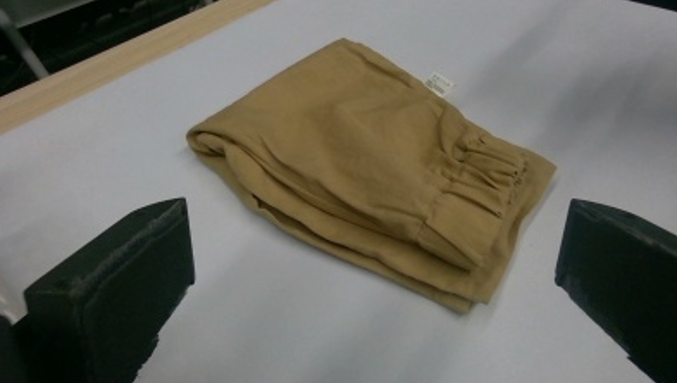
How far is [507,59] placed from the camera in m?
0.363

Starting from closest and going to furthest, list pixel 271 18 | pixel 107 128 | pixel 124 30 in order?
pixel 107 128, pixel 271 18, pixel 124 30

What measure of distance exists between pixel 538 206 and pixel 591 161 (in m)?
0.068

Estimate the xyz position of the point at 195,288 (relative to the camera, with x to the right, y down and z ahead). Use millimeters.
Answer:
(-85, 58, 223)

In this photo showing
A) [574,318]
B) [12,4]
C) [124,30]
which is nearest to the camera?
[574,318]

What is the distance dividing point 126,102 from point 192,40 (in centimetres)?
14.3

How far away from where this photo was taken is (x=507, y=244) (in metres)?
0.228

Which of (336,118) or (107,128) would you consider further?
(107,128)

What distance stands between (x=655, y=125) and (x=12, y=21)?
1717mm

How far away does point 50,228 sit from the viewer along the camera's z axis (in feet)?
0.826

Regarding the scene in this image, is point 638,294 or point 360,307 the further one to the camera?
point 360,307

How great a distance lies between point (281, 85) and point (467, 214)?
0.190m

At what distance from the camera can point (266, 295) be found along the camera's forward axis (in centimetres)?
22.0

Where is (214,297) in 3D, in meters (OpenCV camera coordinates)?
(-0.073, 0.062, 0.220)

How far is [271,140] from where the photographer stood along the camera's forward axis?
263 mm

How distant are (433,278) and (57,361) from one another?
0.613ft

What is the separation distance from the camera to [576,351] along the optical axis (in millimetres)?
198

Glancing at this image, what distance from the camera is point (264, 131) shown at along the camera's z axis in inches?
10.49

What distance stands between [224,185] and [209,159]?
0.024 meters

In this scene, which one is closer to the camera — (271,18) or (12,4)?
(271,18)

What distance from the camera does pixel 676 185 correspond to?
26.5cm

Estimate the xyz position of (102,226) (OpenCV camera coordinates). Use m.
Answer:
(-0.159, 0.024, 0.252)

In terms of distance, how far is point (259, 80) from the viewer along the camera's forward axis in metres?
0.350
